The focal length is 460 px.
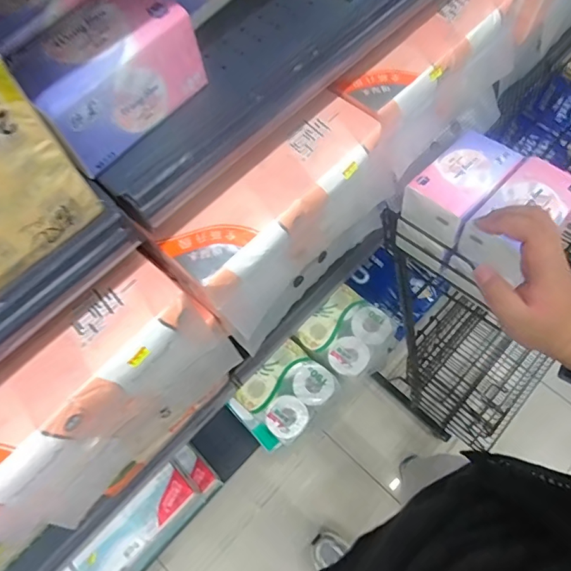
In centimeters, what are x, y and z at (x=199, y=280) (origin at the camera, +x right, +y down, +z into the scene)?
(-8.7, -0.5, 46.7)

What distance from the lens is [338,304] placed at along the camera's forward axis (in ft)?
3.941

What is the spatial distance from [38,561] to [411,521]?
2.619ft

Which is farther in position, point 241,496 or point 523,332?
point 241,496

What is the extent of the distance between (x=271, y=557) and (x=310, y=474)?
0.827ft

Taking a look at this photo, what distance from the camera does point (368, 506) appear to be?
138.7 cm

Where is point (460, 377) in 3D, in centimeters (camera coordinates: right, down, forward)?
(42.5, 22.4, 112.3)

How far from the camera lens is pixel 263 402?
1.092m

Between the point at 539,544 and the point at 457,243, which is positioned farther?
the point at 457,243

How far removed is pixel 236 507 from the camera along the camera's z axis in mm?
1377

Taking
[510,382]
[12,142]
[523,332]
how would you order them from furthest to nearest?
[510,382] → [523,332] → [12,142]

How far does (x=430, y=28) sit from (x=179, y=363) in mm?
526

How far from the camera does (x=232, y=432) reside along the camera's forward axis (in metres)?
1.308

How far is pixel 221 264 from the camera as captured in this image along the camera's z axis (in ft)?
1.555

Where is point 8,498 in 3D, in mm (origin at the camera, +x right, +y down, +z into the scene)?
(-249, 192, 416)

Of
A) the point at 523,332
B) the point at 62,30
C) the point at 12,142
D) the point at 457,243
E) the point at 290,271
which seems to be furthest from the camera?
the point at 457,243

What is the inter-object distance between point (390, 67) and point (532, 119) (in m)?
1.166

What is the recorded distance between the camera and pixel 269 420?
1083 mm

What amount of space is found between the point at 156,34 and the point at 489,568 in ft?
1.488

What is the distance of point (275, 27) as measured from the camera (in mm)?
469

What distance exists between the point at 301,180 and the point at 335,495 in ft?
3.853

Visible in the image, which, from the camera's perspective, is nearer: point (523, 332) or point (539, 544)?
point (539, 544)

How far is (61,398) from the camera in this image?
417mm
